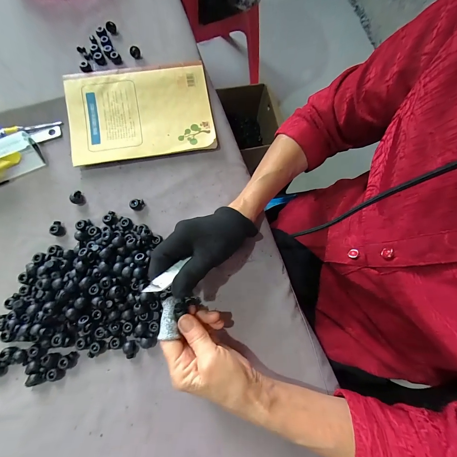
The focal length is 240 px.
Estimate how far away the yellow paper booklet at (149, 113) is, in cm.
35.6
